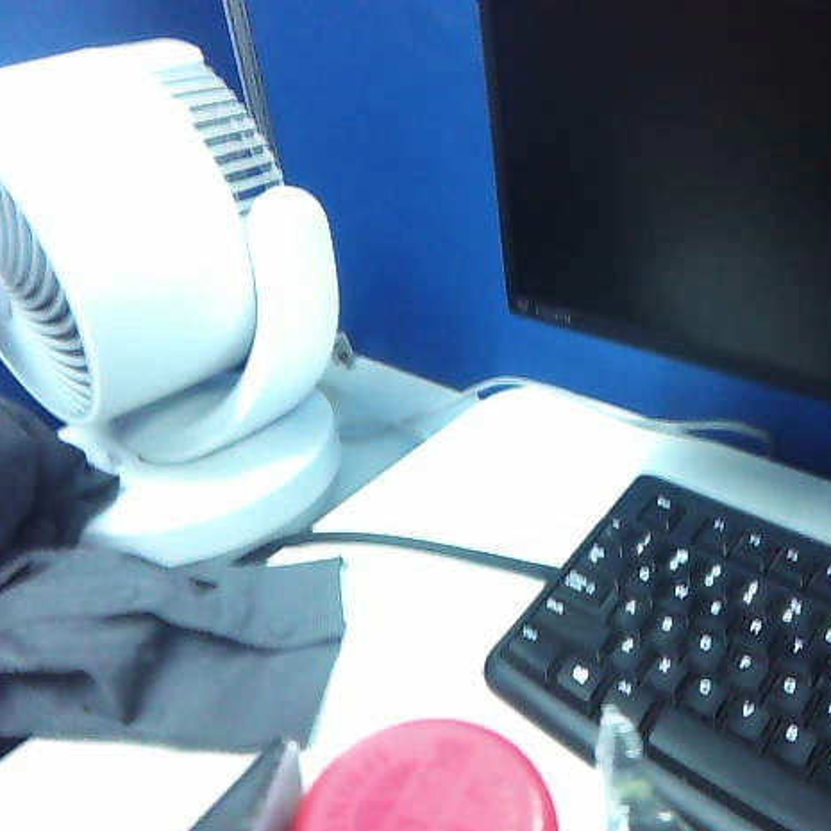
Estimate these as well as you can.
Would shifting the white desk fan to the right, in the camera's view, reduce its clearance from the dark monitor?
yes
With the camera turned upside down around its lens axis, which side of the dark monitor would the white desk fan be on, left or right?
right
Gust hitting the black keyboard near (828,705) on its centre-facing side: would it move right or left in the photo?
right
